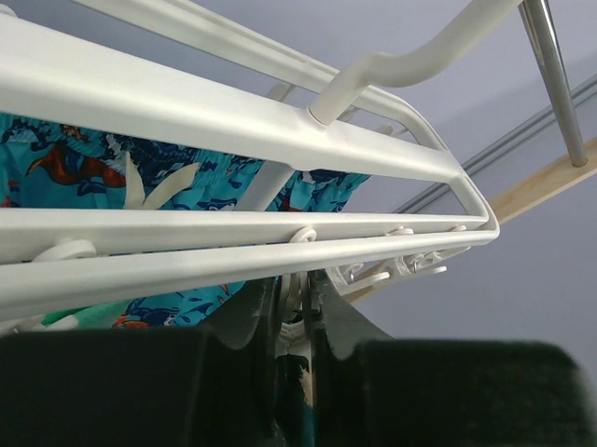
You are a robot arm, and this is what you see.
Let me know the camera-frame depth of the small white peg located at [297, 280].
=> 125 mm
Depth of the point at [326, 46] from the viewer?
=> 472 mm
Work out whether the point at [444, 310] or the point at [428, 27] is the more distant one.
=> the point at [444, 310]
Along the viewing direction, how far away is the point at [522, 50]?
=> 608 mm
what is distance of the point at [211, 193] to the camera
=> 265 mm
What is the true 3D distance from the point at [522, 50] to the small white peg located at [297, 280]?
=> 690 mm
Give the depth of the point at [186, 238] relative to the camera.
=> 92 mm
